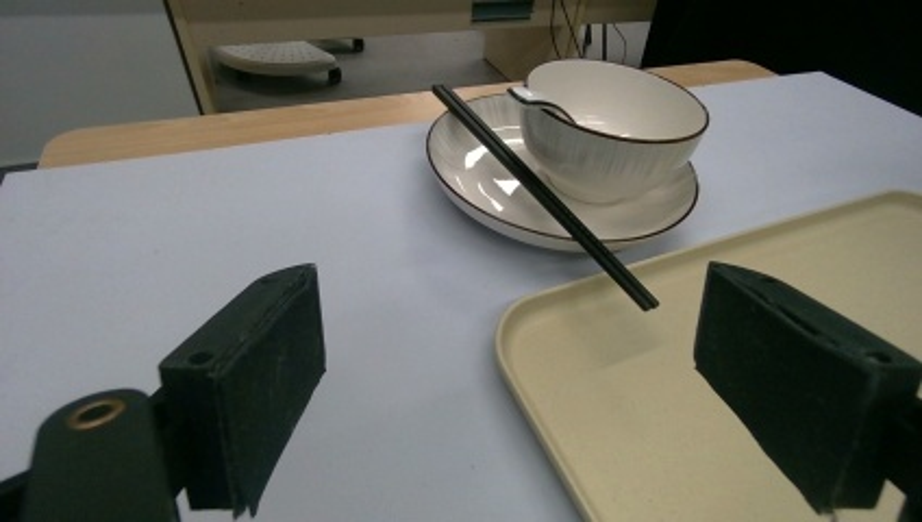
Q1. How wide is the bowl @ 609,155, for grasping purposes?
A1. 9.9 centimetres

